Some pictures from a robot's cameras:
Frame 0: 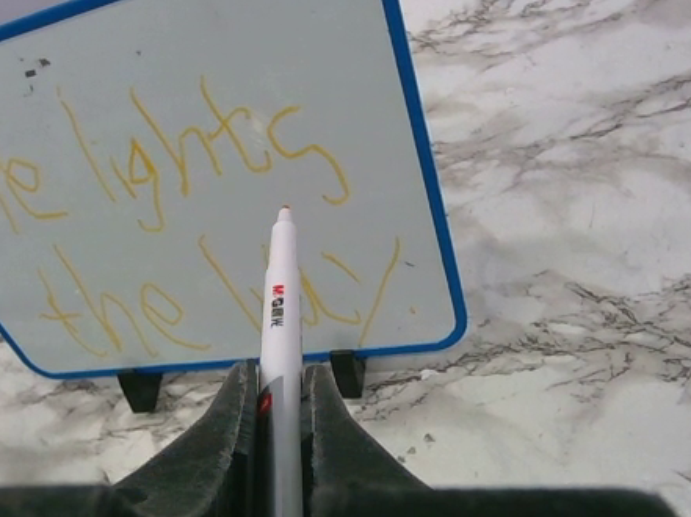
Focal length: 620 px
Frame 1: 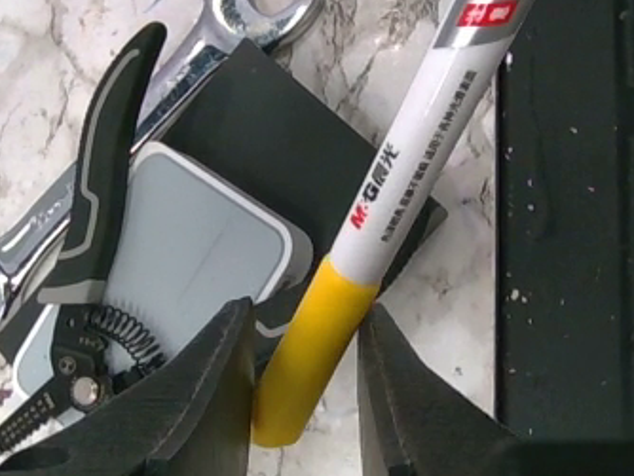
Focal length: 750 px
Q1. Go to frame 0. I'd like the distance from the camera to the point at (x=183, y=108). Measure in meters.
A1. Maybe 0.275 meters.

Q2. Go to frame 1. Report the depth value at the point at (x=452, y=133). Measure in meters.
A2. 0.108 meters from the camera.

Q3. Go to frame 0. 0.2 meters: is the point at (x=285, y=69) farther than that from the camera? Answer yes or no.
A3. yes

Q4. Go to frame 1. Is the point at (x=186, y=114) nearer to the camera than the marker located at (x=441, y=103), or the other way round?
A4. The marker located at (x=441, y=103), it seems.

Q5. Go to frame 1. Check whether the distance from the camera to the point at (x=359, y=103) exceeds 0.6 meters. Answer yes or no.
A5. no

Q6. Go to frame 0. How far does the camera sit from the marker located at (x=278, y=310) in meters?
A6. It's about 0.153 meters away.

